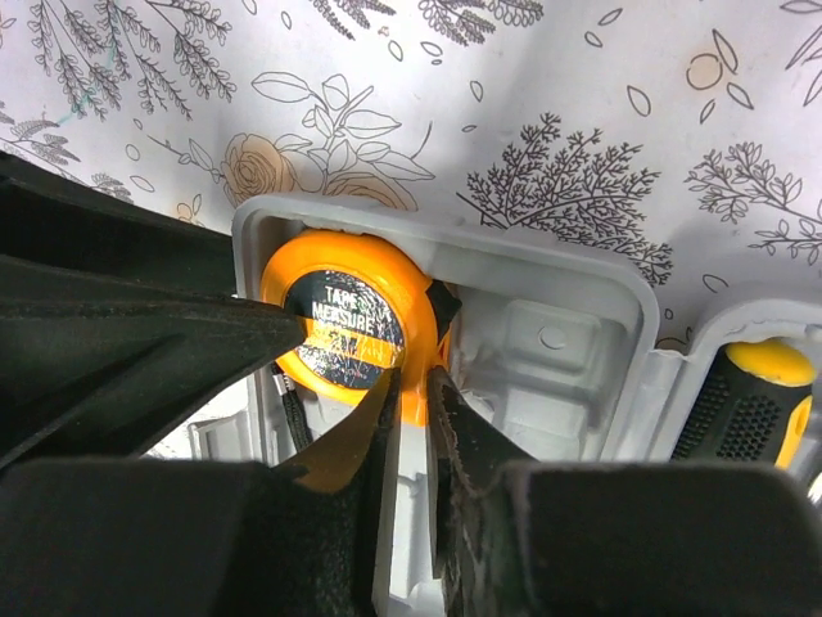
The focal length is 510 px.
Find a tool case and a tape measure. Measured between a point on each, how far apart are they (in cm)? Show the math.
Tool case: at (555, 356), depth ~ 14.7 cm
Tape measure: at (373, 314), depth ~ 14.1 cm
Difference across the image ~ 5.4 cm
Depth difference = 14.7 - 14.1 = 0.6 cm
Straight-line distance = sqrt(difference across the image**2 + depth difference**2) = sqrt(5.4**2 + 0.6**2) = 5.4 cm
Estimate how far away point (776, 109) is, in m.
0.110
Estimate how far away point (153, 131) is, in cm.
17.5
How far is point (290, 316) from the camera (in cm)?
14.7
